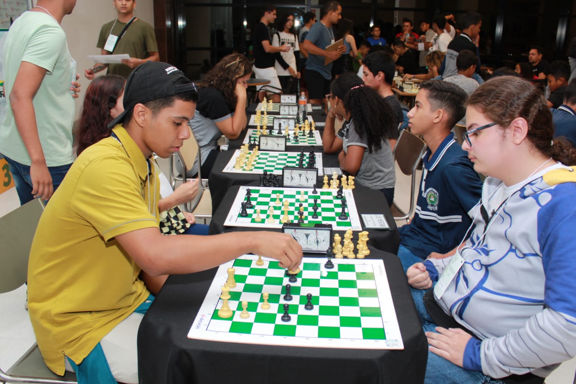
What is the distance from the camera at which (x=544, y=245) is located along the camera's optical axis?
1197mm

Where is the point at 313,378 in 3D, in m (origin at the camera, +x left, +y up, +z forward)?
(-0.06, -0.46, 1.14)

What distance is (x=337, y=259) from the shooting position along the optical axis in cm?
161

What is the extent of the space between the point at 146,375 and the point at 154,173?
2.16 feet

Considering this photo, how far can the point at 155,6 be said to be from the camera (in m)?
8.54

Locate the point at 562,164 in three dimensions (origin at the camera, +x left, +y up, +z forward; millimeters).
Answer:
(-815, 80, 1355)

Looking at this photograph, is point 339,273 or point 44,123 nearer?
point 339,273

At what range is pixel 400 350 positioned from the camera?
1148 mm

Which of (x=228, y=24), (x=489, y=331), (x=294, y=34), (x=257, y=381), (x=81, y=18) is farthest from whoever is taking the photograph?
(x=228, y=24)

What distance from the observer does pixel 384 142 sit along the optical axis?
9.14ft

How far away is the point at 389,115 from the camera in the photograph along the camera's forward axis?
275cm

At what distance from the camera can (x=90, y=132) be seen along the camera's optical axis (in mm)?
2158

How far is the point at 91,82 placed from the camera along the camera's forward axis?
2.16m

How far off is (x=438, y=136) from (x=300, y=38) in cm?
570

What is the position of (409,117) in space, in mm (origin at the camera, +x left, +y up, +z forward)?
(-614, 379, 2316)

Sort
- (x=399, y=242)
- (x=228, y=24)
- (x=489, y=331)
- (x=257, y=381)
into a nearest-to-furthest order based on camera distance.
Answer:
(x=257, y=381)
(x=489, y=331)
(x=399, y=242)
(x=228, y=24)

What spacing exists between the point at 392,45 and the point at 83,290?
27.3ft

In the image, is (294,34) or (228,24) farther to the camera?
(228,24)

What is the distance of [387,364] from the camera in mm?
1132

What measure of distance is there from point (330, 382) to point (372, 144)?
1779mm

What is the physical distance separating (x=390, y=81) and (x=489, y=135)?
2541 mm

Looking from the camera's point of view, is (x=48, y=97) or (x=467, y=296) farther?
(x=48, y=97)

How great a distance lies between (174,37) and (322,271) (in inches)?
342
